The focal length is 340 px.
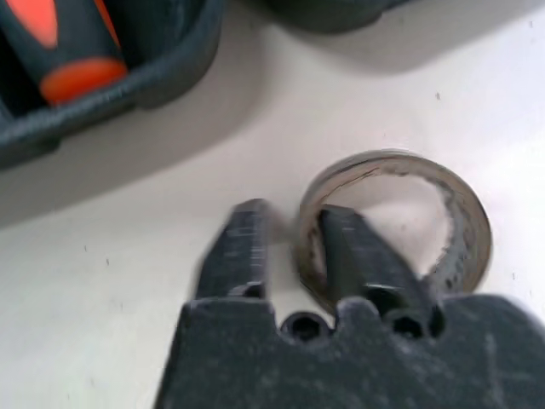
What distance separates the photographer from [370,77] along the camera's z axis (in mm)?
116

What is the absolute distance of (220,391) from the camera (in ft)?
0.143

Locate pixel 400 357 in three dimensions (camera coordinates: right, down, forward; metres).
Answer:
(0.019, 0.022, 0.047)

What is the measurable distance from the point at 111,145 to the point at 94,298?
5.3 centimetres

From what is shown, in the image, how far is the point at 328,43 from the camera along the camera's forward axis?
11.7cm

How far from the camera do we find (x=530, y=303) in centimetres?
11.4

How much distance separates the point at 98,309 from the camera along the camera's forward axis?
0.380 feet

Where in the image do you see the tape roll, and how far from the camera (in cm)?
(400, 225), 11.4 cm

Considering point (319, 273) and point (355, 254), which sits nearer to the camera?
point (355, 254)

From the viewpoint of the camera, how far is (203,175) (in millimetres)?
114

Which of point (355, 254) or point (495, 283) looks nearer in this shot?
point (355, 254)

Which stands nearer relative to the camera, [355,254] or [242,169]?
[355,254]

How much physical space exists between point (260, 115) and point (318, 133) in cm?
2.1

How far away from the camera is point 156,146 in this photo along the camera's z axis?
113 millimetres

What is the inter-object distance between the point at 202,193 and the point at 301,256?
0.040 metres

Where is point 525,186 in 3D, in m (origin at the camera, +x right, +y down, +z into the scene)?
(0.089, -0.006, 0.115)

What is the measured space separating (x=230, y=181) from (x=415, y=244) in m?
0.068

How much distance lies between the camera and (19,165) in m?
0.113
